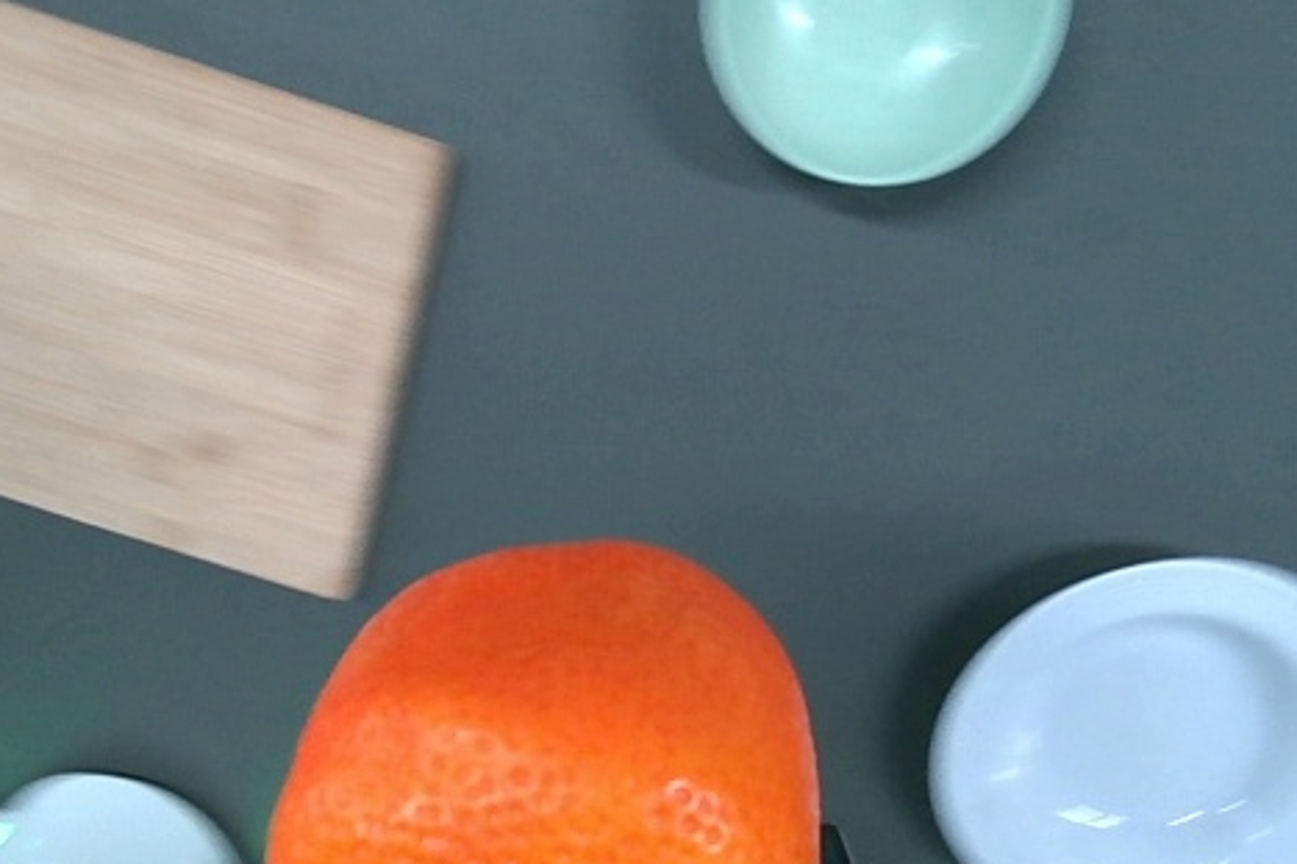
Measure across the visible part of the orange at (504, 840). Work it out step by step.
True size: about 6.1 cm
Opposite edges: (270, 840), (817, 840)
Apparent size = 817 - 270 = 547 px
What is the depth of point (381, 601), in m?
0.58
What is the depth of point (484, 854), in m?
0.11
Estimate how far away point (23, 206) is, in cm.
50.6
